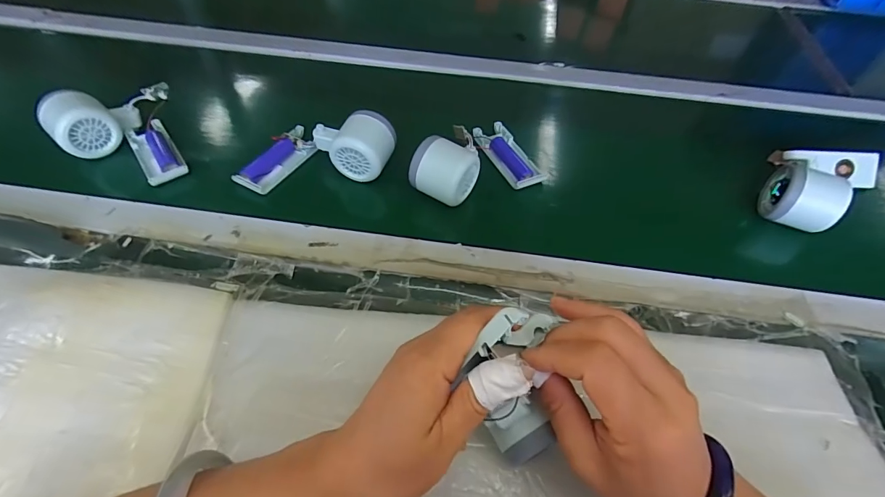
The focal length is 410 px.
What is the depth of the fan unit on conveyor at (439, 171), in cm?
40.8
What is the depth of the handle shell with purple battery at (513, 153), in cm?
46.7
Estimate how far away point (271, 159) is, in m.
0.44
